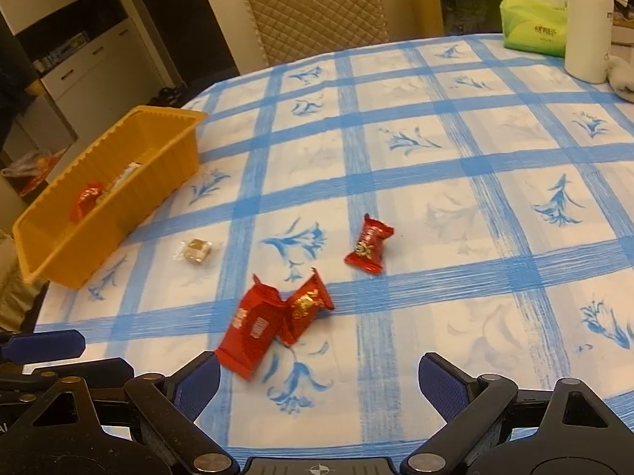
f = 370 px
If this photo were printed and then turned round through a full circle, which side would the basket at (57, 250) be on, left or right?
Left

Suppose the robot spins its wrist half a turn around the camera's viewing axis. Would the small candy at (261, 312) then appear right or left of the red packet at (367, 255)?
Right

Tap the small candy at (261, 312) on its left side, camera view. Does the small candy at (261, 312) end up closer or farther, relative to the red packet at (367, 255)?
Closer

